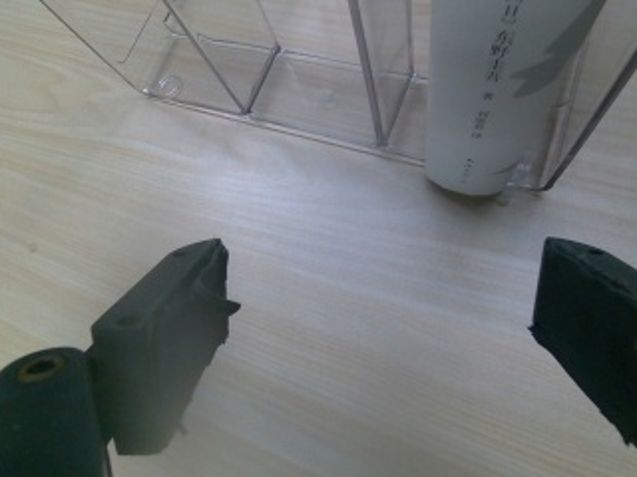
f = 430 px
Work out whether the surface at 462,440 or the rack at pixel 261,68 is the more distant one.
rack at pixel 261,68

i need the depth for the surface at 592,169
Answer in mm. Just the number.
192

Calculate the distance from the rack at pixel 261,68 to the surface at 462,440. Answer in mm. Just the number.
220

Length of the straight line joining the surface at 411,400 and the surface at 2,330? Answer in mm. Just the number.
227

